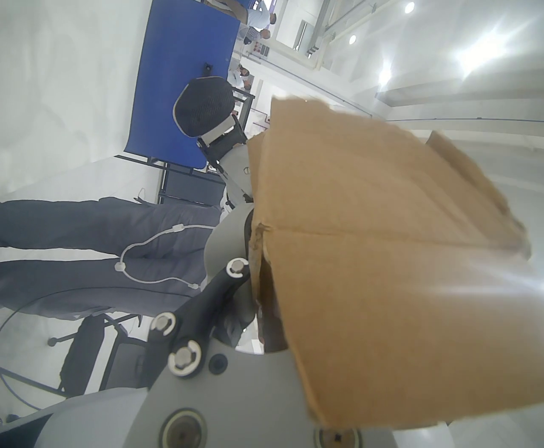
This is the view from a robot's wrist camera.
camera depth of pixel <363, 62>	451cm.
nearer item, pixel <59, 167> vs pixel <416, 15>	Pixel <59, 167>.
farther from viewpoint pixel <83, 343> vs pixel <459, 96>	Pixel <459, 96>.
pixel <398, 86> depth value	405cm.
